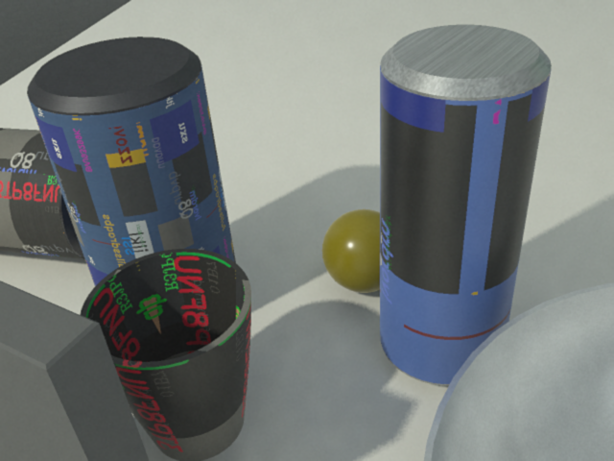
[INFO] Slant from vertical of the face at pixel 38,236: 6 degrees
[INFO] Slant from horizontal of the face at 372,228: 23 degrees
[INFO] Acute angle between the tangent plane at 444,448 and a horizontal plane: 72 degrees
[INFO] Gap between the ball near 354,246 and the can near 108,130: 42 mm
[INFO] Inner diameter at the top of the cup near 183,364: 54 mm
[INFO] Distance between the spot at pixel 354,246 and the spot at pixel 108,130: 118 mm
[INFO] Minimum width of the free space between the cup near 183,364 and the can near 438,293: 53 mm
